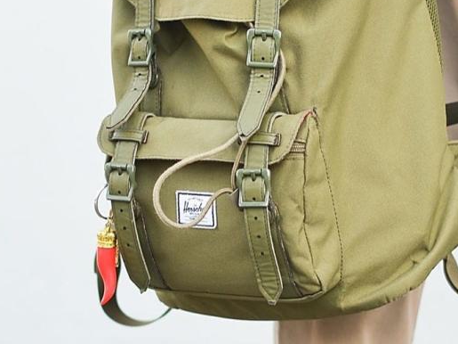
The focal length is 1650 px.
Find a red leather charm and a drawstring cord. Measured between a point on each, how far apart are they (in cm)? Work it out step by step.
Red leather charm: at (108, 260), depth ≈ 146.8 cm
Drawstring cord: at (209, 155), depth ≈ 139.7 cm
Offset across the image ≈ 13.9 cm
Depth offset = 146.8 - 139.7 = 7.1 cm
Straight-line distance = sqrt(offset across the image^2 + depth offset^2) = sqrt(13.9^2 + 7.1^2) = 15.6 cm
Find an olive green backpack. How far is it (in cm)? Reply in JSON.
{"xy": [286, 65], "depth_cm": 142.1}
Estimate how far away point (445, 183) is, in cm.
153.4
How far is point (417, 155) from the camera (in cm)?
149.6
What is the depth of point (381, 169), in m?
1.465
